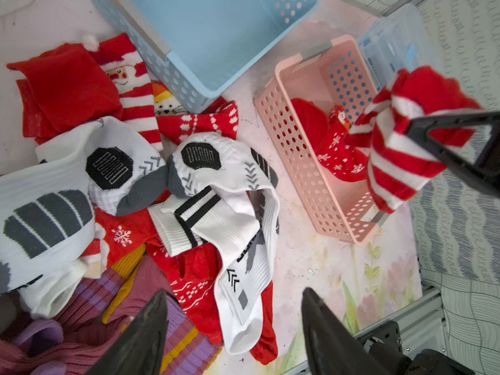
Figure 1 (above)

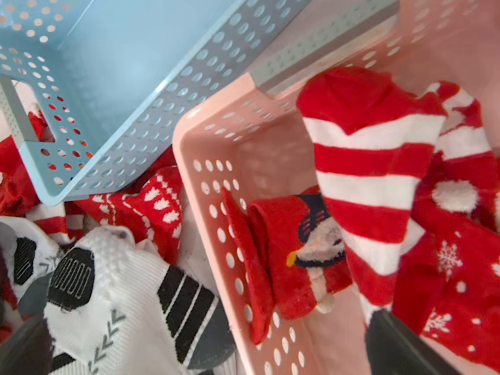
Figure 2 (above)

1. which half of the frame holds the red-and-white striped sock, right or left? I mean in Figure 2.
Right.
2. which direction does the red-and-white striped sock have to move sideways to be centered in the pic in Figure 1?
Right.
